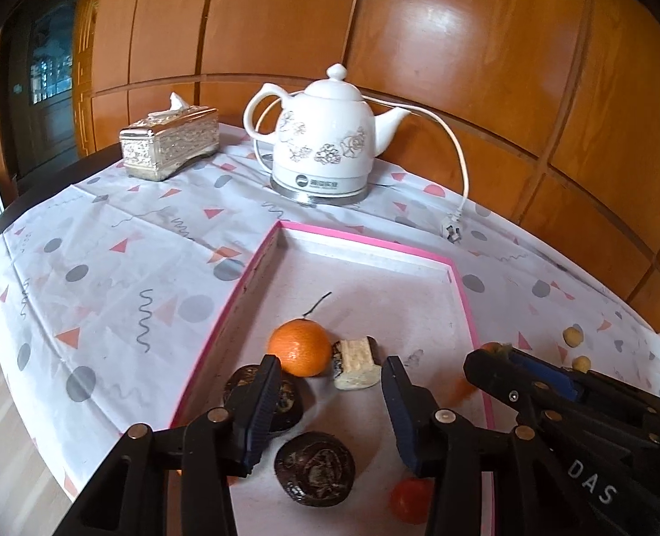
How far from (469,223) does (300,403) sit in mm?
414

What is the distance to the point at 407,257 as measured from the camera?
0.914ft

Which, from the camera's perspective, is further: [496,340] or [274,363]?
[496,340]

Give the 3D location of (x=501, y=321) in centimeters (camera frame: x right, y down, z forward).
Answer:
(18.7, 5.5, 25.8)

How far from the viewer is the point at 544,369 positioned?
10.8 centimetres

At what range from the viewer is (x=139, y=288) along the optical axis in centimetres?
21.7

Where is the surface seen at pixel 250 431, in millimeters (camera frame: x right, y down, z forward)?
(-22, 45, 66)

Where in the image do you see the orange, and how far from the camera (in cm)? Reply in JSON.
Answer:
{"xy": [300, 347], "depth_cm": 15.9}

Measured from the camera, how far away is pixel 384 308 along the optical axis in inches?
9.58

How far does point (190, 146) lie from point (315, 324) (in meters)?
0.432

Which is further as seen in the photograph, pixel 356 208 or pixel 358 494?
pixel 356 208

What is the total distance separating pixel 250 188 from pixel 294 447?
34.8 cm

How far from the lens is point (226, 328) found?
7.15 inches

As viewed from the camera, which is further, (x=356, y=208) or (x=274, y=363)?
(x=356, y=208)

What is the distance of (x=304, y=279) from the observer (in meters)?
0.256

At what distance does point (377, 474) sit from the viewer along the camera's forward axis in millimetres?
133

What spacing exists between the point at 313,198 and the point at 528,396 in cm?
35.1

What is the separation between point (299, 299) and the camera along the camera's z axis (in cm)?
23.6
